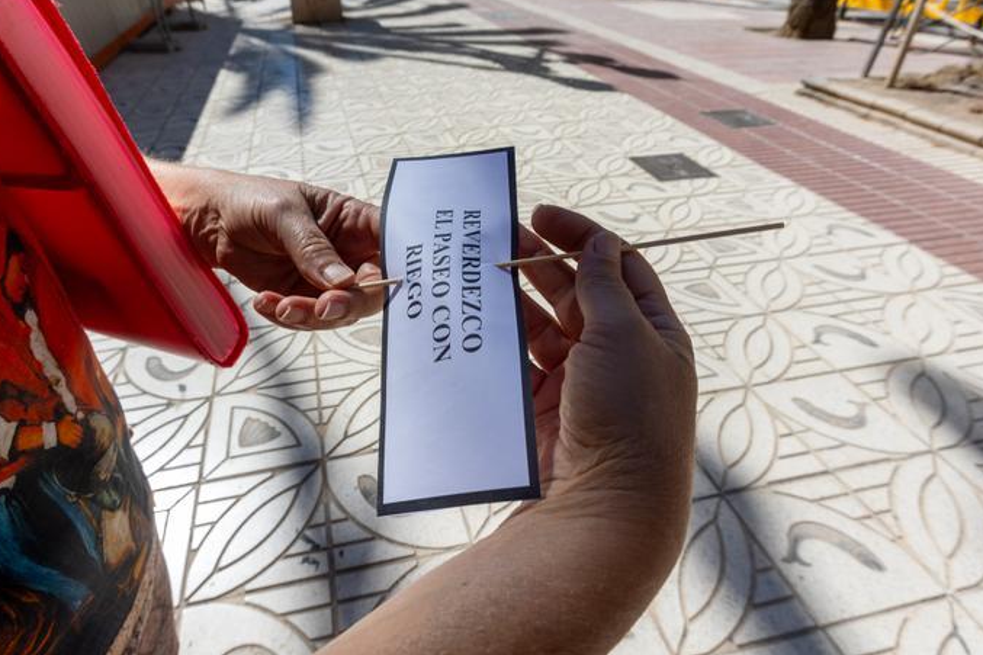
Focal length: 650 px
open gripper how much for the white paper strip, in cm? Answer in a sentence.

The width across the white paper strip works out to 6.9 cm.

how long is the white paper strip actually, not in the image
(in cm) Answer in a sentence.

The actual length of the white paper strip is close to 17.0 cm.

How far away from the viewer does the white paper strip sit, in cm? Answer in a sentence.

The depth of the white paper strip is 32.1 cm.

